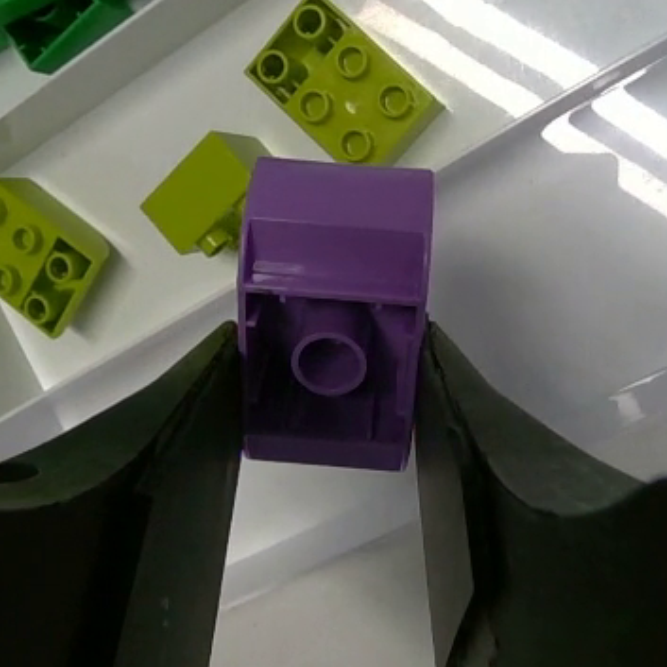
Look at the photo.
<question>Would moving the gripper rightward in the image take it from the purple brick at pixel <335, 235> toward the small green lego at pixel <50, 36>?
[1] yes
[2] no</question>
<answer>2</answer>
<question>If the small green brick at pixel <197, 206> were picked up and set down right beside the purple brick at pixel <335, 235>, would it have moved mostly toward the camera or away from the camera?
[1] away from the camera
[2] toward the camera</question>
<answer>2</answer>
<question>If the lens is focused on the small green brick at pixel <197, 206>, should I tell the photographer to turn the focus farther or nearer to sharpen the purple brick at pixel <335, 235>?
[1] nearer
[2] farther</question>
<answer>1</answer>
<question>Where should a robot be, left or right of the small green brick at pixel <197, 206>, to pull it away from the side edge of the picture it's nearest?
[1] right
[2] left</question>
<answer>1</answer>
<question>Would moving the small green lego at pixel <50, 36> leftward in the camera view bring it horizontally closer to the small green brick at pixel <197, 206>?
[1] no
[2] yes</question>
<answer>1</answer>
